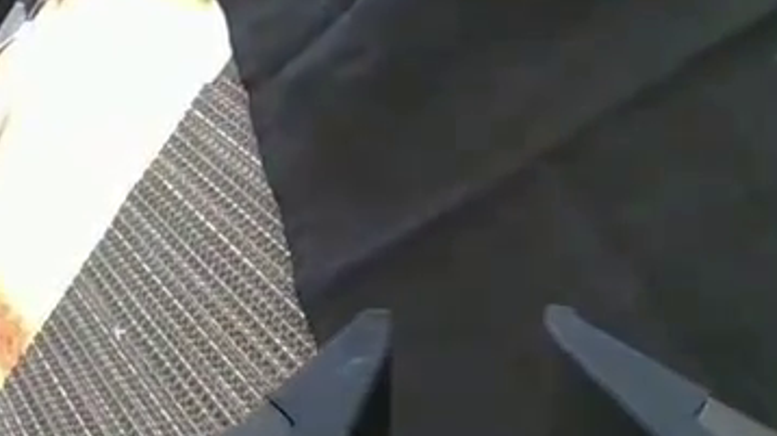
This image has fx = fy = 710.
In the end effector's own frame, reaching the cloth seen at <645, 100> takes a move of 66 millimeters to the right, 13 millimeters up and 140 millimeters forward.
